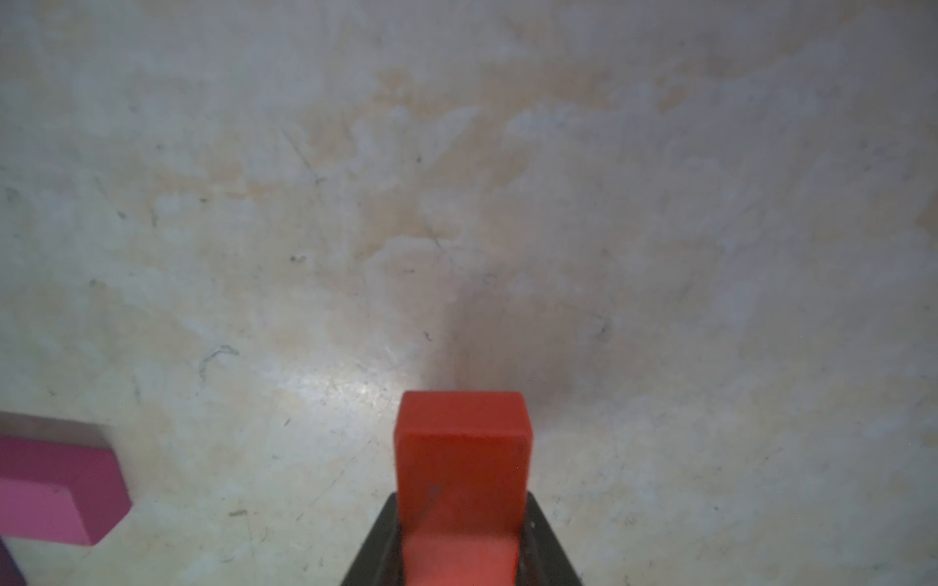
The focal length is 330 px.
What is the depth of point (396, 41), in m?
0.072
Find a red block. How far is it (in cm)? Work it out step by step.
Position in the image: (464, 438)
Opposite edges: (398, 488), (525, 488)
Span in the image = 525 - 398 = 127 px
True span: about 2.8 cm
Distance = focal length * true span / span in the image = 330 * 2.8 / 127 = 7.3 cm
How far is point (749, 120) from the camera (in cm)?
7.6
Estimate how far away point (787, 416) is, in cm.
10.5
